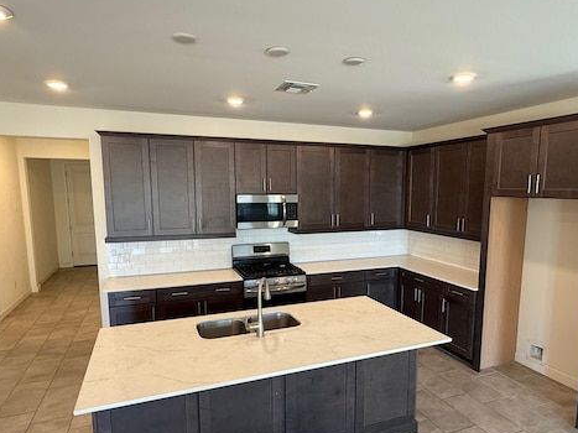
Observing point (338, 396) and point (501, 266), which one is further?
point (501, 266)

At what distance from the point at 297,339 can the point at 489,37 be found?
2074mm

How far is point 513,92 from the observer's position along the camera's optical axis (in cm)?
319

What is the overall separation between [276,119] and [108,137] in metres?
1.81

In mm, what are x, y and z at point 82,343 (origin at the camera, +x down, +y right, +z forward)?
(1525, -2457, 4747)

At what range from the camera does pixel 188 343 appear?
2.51m

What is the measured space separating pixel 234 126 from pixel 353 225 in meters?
1.88

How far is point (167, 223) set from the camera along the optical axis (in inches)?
167

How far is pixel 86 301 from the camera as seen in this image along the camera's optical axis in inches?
259

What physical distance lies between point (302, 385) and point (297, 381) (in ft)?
0.16

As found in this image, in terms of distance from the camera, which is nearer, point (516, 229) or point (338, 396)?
point (338, 396)

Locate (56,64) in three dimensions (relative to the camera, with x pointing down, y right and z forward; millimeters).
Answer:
(-981, -1512, 2728)

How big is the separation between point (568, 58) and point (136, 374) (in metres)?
3.12

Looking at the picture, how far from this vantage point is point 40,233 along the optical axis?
7899 mm

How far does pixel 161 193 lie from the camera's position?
4.21 meters

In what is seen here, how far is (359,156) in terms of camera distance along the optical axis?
4959 mm

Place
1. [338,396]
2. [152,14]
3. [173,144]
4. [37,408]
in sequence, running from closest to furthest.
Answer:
[152,14]
[338,396]
[37,408]
[173,144]

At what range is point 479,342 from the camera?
148 inches

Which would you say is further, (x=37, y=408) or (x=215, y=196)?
(x=215, y=196)

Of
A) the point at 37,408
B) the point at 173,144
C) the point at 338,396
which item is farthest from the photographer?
the point at 173,144

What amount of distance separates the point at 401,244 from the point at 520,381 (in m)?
2.44

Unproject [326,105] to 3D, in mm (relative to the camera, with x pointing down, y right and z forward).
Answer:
(-1062, 368, 3851)

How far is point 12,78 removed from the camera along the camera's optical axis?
3075mm
